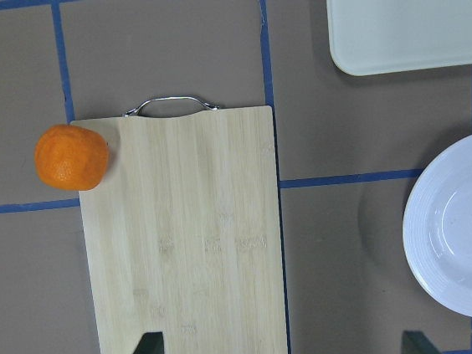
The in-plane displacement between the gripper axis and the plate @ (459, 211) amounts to 24.0 cm right and 1.2 cm up.
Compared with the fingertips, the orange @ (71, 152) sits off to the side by 19.6 cm left.
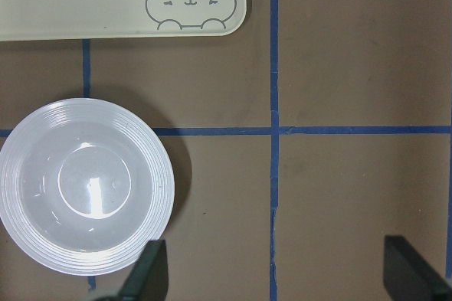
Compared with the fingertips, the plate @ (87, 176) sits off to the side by 22.2 cm left.
